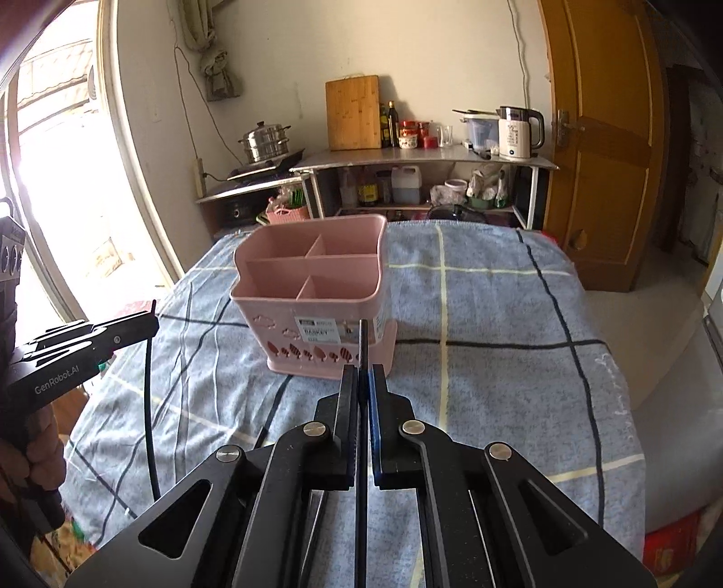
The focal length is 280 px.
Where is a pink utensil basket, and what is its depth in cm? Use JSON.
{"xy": [310, 278], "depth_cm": 26.5}
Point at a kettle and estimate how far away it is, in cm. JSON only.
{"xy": [515, 129], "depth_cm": 82.1}
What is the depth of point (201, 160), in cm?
124.3
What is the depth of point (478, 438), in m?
0.210
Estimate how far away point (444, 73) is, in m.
1.046
